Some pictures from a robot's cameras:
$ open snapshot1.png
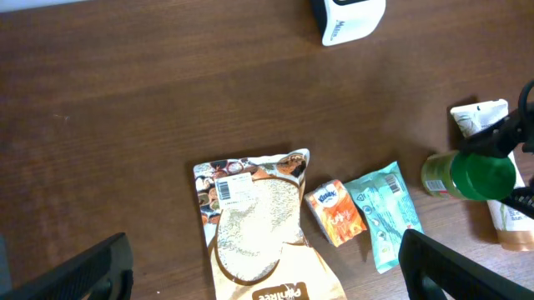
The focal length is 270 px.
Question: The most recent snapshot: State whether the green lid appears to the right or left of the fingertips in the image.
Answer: Right.

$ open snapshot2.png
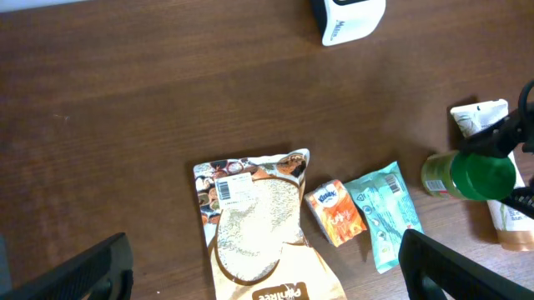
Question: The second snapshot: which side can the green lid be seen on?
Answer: Right.

